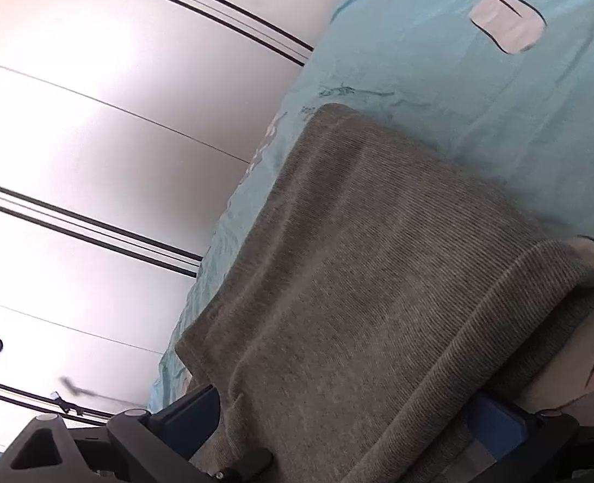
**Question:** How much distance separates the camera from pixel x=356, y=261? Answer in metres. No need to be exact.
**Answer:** ~0.21 m.

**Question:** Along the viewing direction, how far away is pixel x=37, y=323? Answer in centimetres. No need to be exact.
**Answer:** ~134 cm.

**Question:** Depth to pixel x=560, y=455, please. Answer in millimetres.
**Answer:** ~63 mm.

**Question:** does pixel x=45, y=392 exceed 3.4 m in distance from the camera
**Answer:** No.

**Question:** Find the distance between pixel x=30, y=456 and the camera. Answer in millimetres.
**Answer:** ~66 mm.

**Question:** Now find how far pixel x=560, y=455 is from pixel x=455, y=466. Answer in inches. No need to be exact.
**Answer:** ~3 in.

